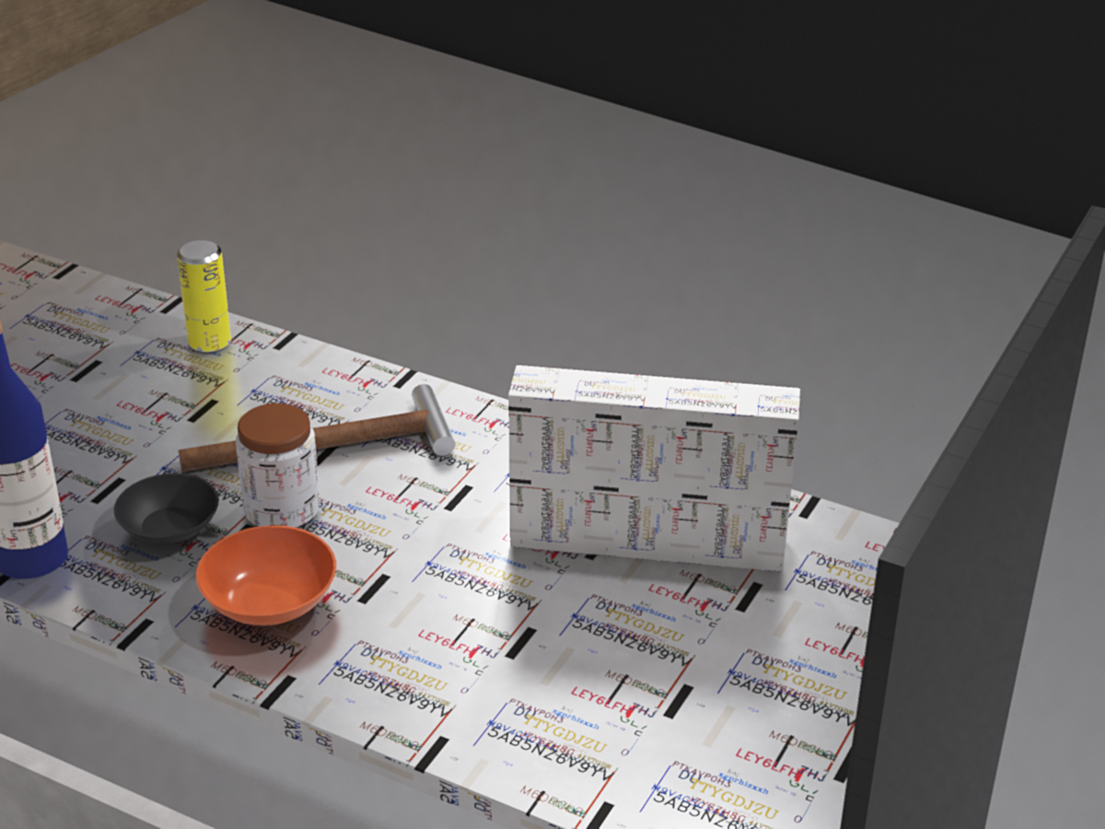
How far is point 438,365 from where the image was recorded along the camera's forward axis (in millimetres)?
3966

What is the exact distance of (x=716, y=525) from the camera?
194.9 cm

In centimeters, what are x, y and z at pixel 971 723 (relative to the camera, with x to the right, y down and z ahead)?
(41.8, 30.9, 186.3)

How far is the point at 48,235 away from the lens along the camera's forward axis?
4.399 meters

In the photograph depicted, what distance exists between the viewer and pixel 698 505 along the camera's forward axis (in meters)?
1.937

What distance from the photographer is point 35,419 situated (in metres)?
1.867

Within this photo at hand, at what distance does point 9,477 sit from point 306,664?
35.5 cm

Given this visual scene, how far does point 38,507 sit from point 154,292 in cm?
56.6

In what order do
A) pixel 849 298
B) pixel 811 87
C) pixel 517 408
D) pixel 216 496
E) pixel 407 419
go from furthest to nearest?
pixel 811 87
pixel 849 298
pixel 407 419
pixel 216 496
pixel 517 408

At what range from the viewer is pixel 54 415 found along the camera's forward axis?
7.199 ft

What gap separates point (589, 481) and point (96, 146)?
316.5 cm

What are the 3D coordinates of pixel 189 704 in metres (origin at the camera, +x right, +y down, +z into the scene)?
(-0.610, 0.486, 3.133)

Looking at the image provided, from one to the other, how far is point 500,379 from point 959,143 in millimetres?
1341

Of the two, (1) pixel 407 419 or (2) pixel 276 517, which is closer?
(2) pixel 276 517

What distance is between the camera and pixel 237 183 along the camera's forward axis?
4.612 metres

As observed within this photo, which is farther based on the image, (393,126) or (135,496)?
(393,126)

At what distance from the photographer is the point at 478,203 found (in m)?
4.542
